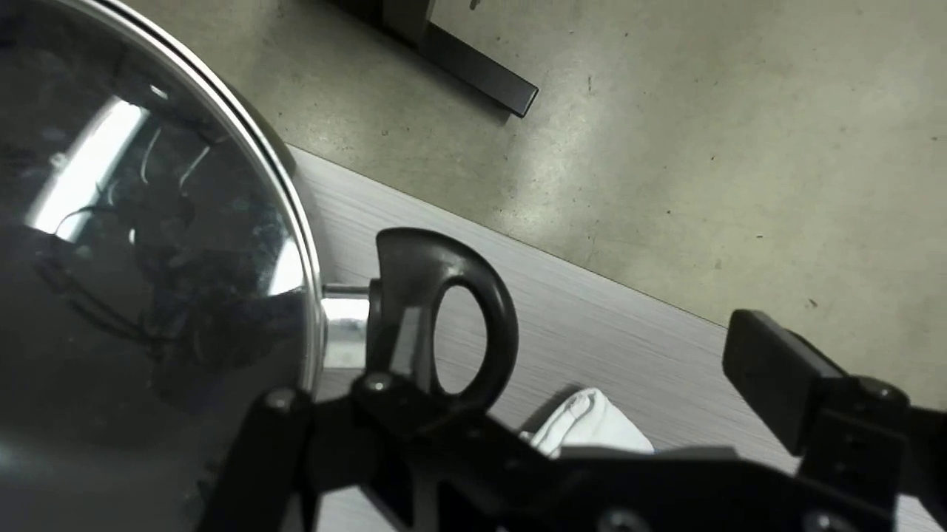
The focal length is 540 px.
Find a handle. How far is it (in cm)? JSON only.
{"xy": [429, 263], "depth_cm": 20.3}
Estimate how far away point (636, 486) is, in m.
0.089
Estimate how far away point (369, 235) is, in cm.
30.0
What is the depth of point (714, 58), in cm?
132.7
